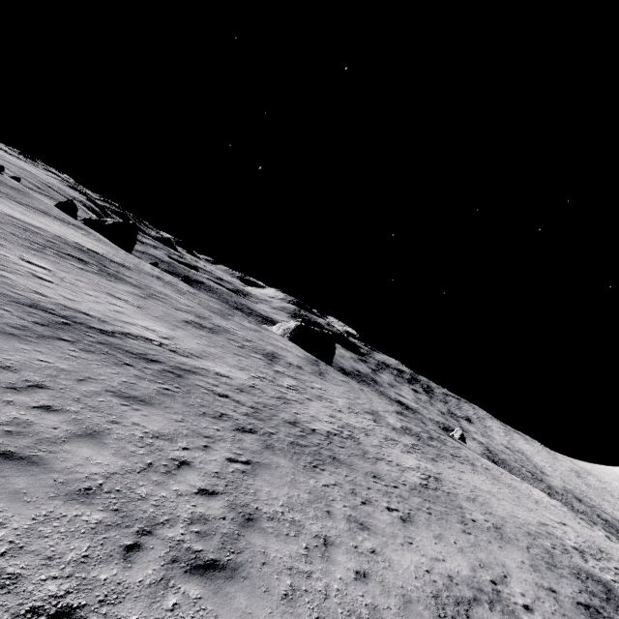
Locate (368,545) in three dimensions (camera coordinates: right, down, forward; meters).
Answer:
(1.66, 6.59, 8.66)

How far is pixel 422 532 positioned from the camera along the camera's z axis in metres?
11.2

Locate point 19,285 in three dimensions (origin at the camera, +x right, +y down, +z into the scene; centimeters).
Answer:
(-1306, -107, 1395)

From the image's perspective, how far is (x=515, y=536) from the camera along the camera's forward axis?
1625cm

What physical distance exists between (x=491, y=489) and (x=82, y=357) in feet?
91.8

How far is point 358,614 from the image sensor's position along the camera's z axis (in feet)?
20.1

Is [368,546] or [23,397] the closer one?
[23,397]

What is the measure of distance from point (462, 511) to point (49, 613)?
17.7 m

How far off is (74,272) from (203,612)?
79.6 feet

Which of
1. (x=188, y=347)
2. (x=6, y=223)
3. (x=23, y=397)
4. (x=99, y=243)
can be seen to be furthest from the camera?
(x=99, y=243)

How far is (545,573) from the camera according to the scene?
13.5 m

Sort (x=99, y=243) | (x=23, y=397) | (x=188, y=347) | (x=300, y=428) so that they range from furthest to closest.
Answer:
(x=99, y=243) > (x=188, y=347) > (x=300, y=428) > (x=23, y=397)

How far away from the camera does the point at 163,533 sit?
5.59 m

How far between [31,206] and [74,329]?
149 feet

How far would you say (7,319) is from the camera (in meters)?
10.2

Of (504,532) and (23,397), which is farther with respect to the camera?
(504,532)

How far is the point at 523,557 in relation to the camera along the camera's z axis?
14008mm

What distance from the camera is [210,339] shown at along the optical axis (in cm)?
2433

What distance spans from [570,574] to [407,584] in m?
13.6

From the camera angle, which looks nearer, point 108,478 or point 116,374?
point 108,478

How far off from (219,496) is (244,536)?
1.16 m

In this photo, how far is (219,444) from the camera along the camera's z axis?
31.6 ft

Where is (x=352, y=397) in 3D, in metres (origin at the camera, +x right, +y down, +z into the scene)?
(4.62, 9.40, 33.25)
